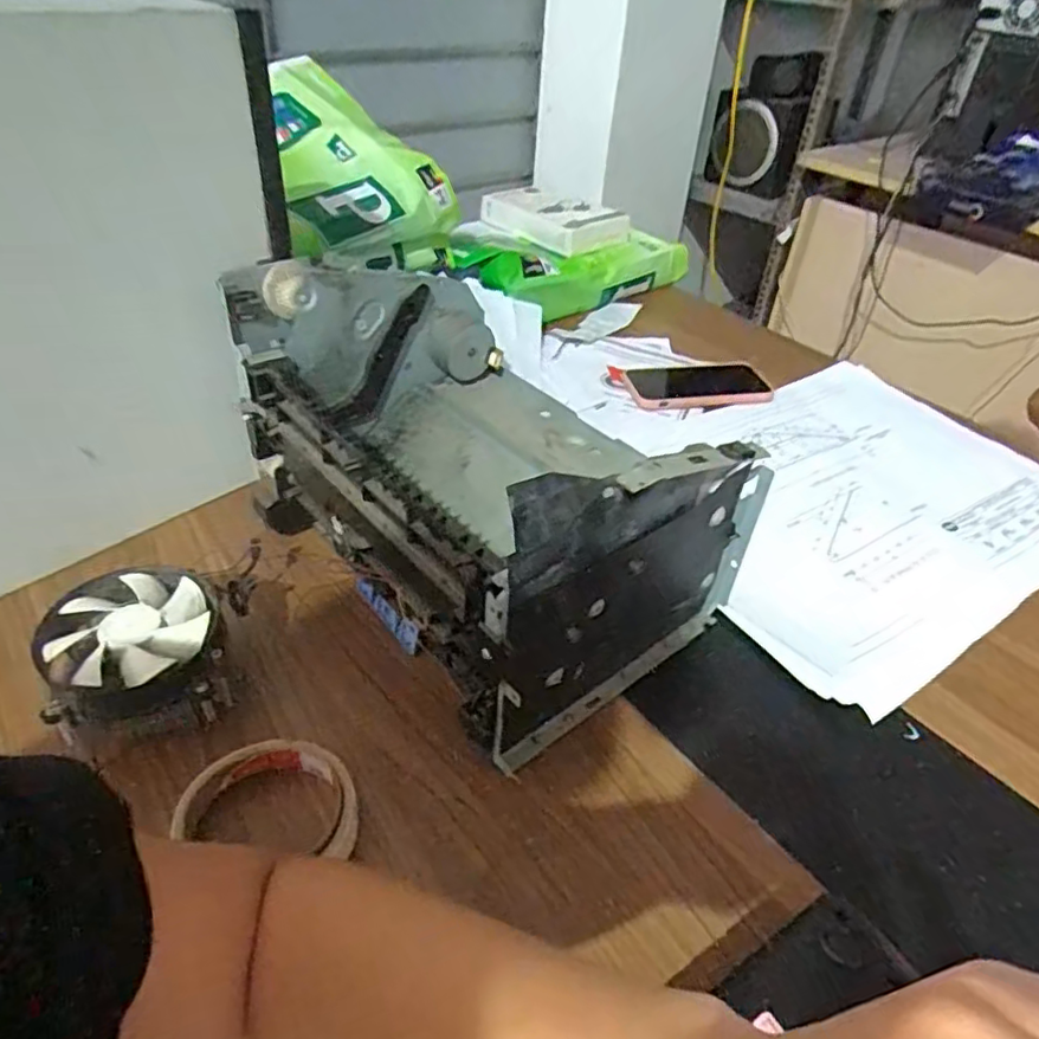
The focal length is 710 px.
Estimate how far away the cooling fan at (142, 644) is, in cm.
41.9
